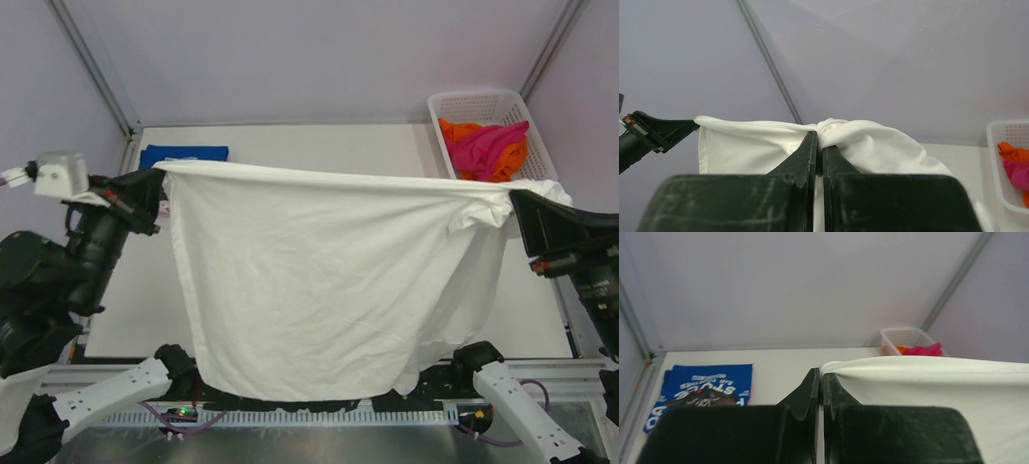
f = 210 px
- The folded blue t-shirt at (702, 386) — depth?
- 610 millimetres.
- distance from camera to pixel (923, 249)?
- 795 millimetres.
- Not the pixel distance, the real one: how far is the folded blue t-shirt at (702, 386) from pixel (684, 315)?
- 254 millimetres.
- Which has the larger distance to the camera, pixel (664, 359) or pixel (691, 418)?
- Pixel (664, 359).
